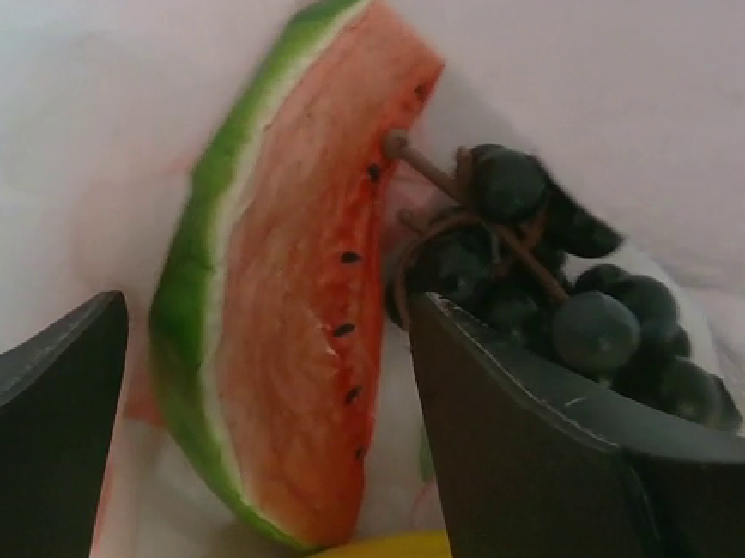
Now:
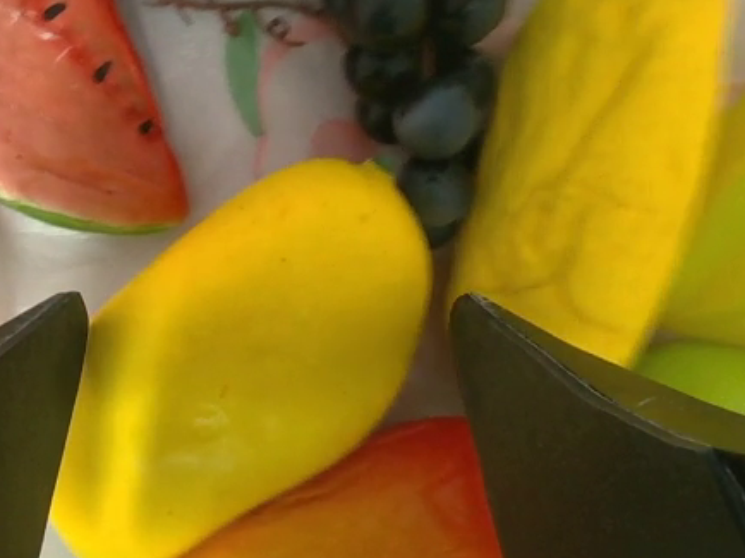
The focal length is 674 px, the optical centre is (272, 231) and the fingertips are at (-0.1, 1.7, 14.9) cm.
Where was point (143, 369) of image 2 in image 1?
out of view
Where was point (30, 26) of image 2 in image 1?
[323, 339]
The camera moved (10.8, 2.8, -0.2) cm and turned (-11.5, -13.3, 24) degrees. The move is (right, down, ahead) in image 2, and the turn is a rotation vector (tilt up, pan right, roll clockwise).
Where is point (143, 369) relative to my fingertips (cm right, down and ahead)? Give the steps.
Same point in image 1: out of view, so can't triangulate
Depth ≈ 13.4 cm
Right of the camera = (x - centre x) * depth / focal length = (143 - 272) * 13.4 / 674 = -2.6 cm
Down from the camera = (y - centre y) * depth / focal length = (369 - 231) * 13.4 / 674 = 2.7 cm
From the fingertips = (right, down, depth) - fingertips = (-2.6, 2.7, 13.4) - (-0.1, 1.7, 14.9) = (-2.5, 1.0, -1.5) cm
Between the fingers? maybe
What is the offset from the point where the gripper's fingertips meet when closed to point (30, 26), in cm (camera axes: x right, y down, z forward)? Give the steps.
Same point in image 1: (323, 339)
Lens distortion: small
Without the rotation = (323, 339) rotated by (11.5, 13.3, -24) degrees = (494, 143)
Disparity in x = 494 - 30 = 464 px
Pixels from centre = 494 - 272 = 222 px
Depth = (focal length * move right - pixels from centre * move ahead) / disparity = (674 * 10.8 - 222 * (-0.2)) / 464 = (7279.2 - (-44.4)) / 464 = 7323.6 / 464 = 15.8 cm
Right of the camera = (x - centre x) * depth / focal length = (30 - 272) * 15.8 / 674 = -5.7 cm
Down from the camera = (y - centre y) * depth / focal length = (26 - 231) * 15.8 / 674 = -4.8 cm
From the fingertips = (right, down, depth) - fingertips = (-5.7, -4.8, 15.8) - (-0.1, 1.7, 14.9) = (-5.6, -6.5, 0.9) cm
Between the fingers? no
